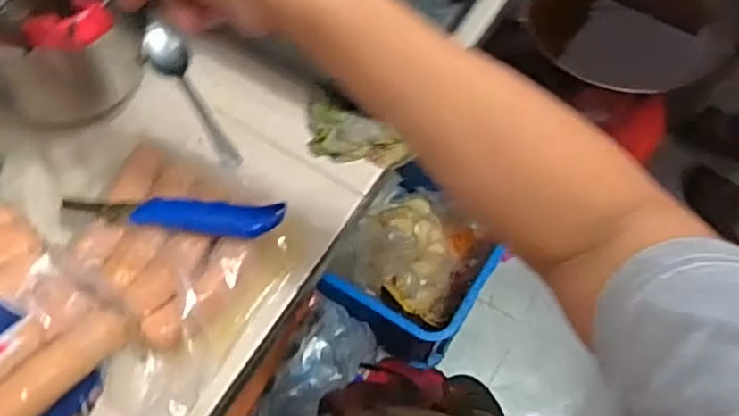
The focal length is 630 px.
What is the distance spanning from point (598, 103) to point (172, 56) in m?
0.679

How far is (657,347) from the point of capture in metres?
0.251

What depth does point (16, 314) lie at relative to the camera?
45.0cm

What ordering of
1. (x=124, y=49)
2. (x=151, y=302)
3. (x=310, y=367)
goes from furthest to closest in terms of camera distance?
(x=310, y=367)
(x=124, y=49)
(x=151, y=302)

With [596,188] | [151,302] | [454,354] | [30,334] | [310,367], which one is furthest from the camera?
[454,354]

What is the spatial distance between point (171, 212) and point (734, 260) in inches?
15.62

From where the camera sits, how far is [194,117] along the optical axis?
594 millimetres

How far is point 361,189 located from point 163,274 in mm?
188

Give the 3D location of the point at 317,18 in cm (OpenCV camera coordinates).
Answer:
(-2.5, -9.1, 30.2)

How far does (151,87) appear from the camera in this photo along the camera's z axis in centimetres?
60.3

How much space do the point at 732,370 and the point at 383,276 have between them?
1.023 m

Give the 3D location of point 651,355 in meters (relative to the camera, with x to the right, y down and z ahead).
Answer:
(0.111, 0.058, 0.252)

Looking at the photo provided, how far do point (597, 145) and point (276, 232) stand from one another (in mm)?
277

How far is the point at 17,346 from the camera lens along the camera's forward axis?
0.437m

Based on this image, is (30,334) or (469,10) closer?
(30,334)

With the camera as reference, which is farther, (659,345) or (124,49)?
(124,49)

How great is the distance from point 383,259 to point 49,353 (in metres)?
0.842

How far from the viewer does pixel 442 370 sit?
4.444ft

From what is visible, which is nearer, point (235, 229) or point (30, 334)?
point (30, 334)

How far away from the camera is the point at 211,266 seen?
489mm

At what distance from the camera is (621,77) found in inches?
51.78

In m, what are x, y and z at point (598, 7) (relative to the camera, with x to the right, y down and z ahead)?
(0.460, -0.404, 1.282)

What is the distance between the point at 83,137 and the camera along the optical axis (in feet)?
1.930
